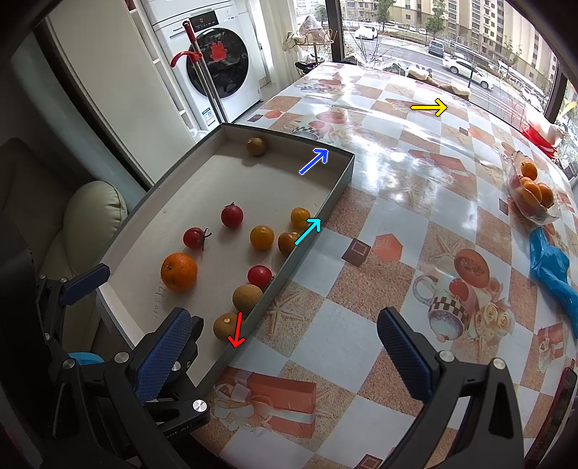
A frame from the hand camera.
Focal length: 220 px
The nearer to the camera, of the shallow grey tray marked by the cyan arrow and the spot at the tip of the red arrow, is the spot at the tip of the red arrow.
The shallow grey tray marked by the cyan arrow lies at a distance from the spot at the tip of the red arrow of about 129 mm.
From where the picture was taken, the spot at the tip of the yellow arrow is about 303 mm away.
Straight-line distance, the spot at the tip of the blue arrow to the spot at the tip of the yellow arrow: 350 mm.
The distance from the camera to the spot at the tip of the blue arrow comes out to 237 mm.
